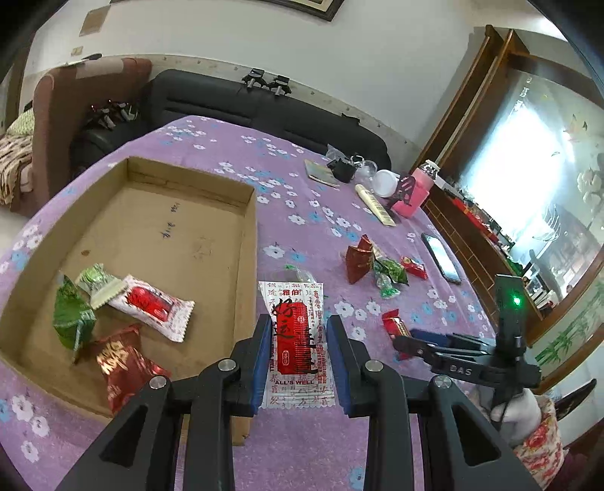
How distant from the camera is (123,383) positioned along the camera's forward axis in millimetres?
92

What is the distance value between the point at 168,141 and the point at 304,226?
33.8cm

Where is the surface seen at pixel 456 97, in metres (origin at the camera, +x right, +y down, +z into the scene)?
(1.202, -1.240, 1.118)

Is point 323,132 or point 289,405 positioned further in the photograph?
point 323,132

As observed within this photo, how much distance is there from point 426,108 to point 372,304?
2.002 metres

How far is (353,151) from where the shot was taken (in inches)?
58.07

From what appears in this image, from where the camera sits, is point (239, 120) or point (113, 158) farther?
point (239, 120)

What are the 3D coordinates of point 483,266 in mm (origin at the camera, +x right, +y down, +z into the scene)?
(900, 30, 863)

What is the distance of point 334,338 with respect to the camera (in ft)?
0.326

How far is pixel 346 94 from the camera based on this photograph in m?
1.377

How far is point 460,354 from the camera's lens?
17.4cm

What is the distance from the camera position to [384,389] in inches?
2.54

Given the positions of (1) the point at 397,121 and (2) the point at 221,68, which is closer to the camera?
(2) the point at 221,68

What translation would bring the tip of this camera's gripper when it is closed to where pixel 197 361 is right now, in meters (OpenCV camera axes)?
(-0.077, 0.043, 0.023)

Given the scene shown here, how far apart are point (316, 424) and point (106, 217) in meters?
0.305

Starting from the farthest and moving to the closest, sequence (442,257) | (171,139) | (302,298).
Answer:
(442,257), (171,139), (302,298)

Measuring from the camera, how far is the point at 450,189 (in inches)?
46.52

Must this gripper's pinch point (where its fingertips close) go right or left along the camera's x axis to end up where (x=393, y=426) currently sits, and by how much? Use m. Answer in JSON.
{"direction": "right", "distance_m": 0.027}

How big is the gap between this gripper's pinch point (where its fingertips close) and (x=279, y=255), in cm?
16.3

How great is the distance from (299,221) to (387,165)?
155.3 centimetres

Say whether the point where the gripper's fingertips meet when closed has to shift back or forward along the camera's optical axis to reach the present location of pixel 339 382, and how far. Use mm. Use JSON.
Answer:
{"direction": "back", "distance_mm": 51}

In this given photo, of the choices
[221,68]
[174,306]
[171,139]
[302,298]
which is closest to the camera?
[302,298]

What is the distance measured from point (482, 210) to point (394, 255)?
1.264 metres

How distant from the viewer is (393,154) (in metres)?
1.721

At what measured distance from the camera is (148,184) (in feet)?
0.875

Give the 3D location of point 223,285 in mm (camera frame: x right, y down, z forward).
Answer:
(-73, 25, 216)

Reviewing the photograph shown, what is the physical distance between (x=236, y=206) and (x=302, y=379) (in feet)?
0.869
